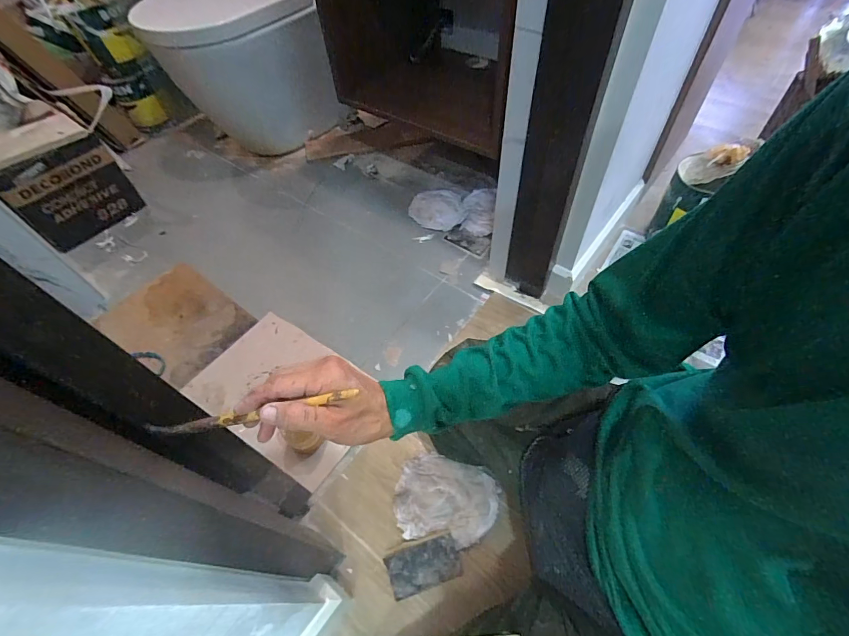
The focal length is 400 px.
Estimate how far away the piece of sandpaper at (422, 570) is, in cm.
66.3
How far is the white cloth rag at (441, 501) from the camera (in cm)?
71.4
